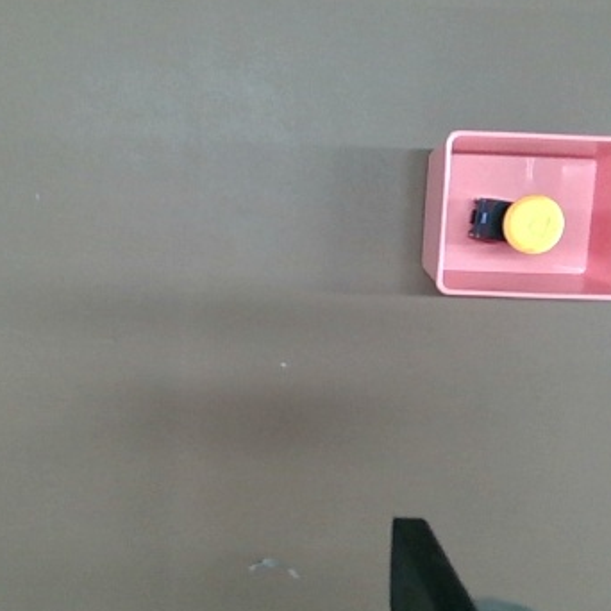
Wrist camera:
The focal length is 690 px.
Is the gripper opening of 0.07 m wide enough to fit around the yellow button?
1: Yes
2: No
1
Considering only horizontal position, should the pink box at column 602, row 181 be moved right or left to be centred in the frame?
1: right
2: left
2
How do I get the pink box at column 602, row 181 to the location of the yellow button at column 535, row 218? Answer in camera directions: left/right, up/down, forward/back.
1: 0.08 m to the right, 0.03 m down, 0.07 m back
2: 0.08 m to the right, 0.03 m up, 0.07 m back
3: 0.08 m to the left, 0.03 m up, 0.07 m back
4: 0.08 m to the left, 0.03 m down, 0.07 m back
4
